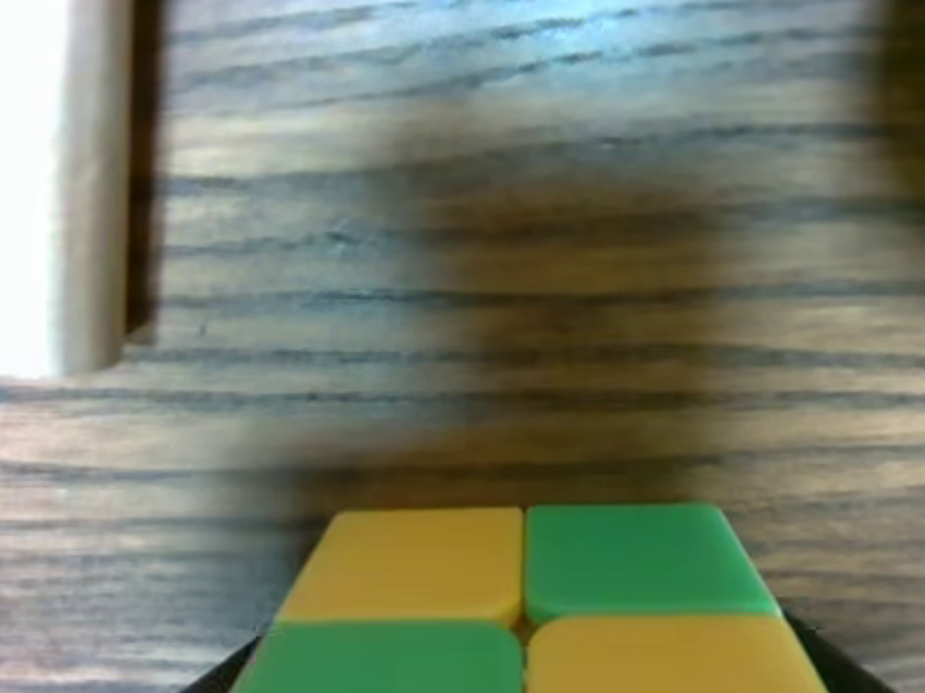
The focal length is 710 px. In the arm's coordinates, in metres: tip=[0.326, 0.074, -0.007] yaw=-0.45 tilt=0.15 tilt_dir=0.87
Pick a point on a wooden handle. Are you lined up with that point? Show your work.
Wooden handle: pixel (38, 53)
Where the gripper would land: (527, 638)
Gap right in the image ≈ -0.046 m
Gap up in the image ≈ 0.071 m
Image right, in the arm's axes = (cos(yaw), sin(yaw)) = (cos(-0.45), sin(-0.45)) = (0.900, -0.435)
Image up, in the arm's axes = (-sin(yaw), cos(yaw)) = (0.435, 0.900)
Move = gap right × image right + gap up × image up = -0.046 × (0.900, -0.435) + 0.071 × (0.435, 0.900) = (-0.011, 0.084) m
New position = tip + move = (0.326, 0.074) + (-0.011, 0.084) = (0.315, 0.158) m
Distance to move = √((-0.011)² + 0.084²) = 0.085 m
Lined up (within 0.02 m)? 0.085 ≥ 0.02, so no
